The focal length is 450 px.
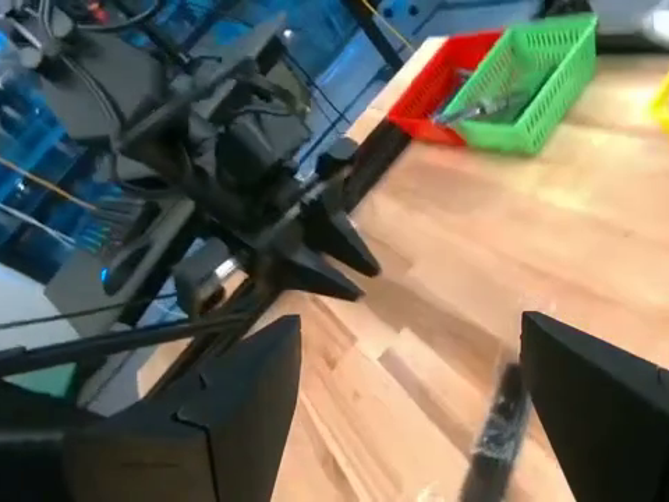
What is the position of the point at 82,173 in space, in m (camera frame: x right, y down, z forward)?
(-1.824, -0.565, 3.440)

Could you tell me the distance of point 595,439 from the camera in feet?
0.239

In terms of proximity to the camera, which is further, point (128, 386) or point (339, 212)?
point (128, 386)

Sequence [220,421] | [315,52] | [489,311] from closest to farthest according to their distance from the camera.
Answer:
[220,421] → [489,311] → [315,52]

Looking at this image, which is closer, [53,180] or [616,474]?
[616,474]

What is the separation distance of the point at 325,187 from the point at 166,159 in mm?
110

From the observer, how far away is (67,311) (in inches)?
40.27

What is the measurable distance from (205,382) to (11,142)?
151.40 inches

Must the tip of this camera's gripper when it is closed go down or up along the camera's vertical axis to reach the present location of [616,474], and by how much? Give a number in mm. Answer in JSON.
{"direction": "down", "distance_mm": 17}

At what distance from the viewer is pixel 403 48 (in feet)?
9.833

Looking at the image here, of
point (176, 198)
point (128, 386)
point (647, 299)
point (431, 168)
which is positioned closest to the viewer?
point (647, 299)

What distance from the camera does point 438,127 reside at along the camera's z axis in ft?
1.688

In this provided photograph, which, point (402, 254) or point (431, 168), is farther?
point (431, 168)

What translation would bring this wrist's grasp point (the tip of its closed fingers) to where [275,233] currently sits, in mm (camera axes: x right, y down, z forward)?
(-60, -30, 204)

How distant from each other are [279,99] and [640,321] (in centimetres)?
29.2

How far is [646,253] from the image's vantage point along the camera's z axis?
12.63 inches

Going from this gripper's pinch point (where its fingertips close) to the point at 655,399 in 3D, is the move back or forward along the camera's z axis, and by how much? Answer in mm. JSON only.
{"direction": "back", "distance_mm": 48}

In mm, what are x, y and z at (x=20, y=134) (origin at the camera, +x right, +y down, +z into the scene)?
(-2102, -782, 3200)

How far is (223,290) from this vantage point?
1.089ft

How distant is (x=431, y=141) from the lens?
1.923ft

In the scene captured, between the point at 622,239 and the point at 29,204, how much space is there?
380.9 centimetres

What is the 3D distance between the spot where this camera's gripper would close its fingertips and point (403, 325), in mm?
347

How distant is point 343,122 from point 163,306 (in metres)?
2.387

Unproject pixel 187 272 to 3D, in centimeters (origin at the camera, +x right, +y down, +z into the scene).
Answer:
(-8.8, 1.3, 27.9)

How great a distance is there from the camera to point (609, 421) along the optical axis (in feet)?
0.226

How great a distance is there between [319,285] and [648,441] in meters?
0.265

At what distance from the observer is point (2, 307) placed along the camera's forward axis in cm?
323.4
